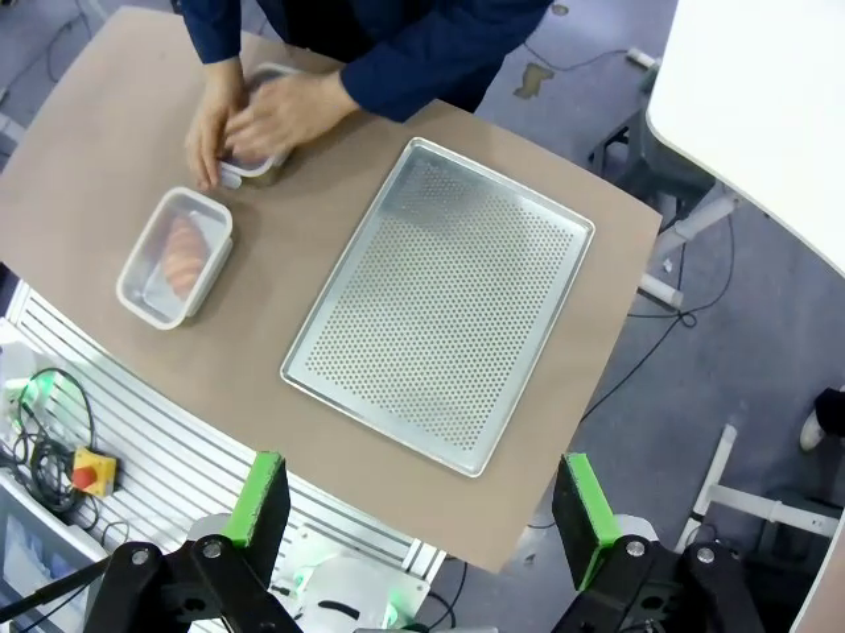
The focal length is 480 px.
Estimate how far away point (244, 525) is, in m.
0.099
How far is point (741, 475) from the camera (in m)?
1.499
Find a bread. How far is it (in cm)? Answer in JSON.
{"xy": [186, 251], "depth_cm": 64.3}
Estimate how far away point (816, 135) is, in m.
0.731
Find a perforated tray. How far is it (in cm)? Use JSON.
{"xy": [420, 339], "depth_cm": 65.3}
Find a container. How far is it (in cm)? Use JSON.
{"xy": [145, 293], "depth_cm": 64.6}
